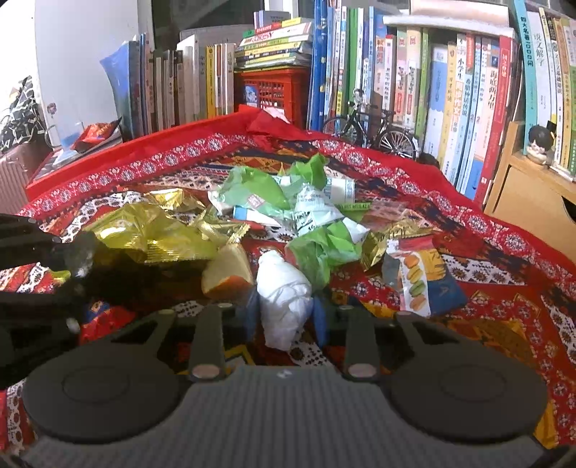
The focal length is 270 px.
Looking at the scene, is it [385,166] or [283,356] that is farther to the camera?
[385,166]

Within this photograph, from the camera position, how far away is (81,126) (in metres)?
0.45

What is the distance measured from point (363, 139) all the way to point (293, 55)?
20.3 centimetres

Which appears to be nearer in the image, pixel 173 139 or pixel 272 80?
pixel 173 139

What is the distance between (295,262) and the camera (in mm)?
170

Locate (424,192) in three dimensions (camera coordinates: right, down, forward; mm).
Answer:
(181, -49, 314)

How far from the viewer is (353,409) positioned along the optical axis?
4.4 cm

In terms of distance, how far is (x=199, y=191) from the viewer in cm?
32.4

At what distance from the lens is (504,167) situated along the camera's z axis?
0.23 meters

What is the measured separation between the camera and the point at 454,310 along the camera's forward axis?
16.9cm

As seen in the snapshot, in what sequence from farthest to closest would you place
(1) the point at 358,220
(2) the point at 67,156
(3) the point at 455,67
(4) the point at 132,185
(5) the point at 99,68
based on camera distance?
1. (5) the point at 99,68
2. (2) the point at 67,156
3. (4) the point at 132,185
4. (3) the point at 455,67
5. (1) the point at 358,220

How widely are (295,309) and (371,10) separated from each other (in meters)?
0.44

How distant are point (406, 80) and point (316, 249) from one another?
0.33 m

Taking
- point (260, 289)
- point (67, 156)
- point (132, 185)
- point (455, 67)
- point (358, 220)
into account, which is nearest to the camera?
point (260, 289)

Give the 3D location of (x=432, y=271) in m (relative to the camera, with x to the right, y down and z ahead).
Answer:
(0.103, 0.029, 0.166)

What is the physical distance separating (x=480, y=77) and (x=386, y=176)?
0.652 feet

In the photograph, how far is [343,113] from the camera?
0.42 metres

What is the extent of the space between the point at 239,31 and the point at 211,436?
915 millimetres

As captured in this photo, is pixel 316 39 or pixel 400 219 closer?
pixel 400 219

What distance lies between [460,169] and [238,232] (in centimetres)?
31.7

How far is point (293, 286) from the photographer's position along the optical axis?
0.13m

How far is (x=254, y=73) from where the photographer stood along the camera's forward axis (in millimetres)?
516

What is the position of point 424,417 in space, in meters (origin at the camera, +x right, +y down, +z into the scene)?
(0.027, 0.037, 0.038)
